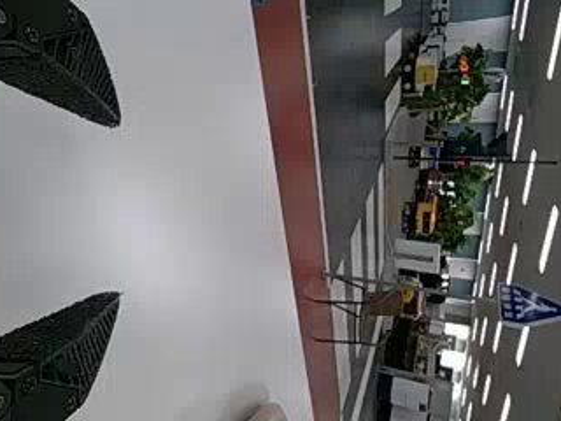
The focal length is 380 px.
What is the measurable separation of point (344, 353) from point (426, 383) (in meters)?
4.928

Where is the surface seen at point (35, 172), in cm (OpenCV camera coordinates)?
(-21.0, -3.2, 31.4)

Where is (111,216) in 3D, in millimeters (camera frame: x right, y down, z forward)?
(-174, 6, 383)

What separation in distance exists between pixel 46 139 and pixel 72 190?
5.2 cm

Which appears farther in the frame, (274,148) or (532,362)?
(532,362)

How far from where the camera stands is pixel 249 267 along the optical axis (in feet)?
1.965

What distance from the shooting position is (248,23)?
516 millimetres

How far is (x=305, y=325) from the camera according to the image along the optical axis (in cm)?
349.6

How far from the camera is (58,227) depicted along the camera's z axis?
33.7cm

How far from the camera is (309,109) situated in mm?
3137

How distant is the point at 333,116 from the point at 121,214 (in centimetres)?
360.6

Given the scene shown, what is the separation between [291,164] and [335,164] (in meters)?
1.228

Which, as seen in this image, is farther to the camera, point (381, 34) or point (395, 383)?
point (395, 383)

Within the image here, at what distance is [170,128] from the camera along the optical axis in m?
0.431

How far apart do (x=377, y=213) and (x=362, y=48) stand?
289.5 centimetres

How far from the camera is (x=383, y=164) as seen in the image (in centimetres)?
686.5

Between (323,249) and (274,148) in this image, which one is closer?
(274,148)

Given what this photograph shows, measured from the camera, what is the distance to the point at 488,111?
1235.0 cm

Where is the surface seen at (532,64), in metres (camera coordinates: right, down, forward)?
(5.816, -3.397, 8.950)

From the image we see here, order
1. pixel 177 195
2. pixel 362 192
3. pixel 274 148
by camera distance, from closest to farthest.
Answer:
1. pixel 177 195
2. pixel 274 148
3. pixel 362 192

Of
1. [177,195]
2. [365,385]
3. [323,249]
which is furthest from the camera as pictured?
[365,385]

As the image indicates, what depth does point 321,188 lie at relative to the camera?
11.868 ft

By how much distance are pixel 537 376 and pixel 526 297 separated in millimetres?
4099
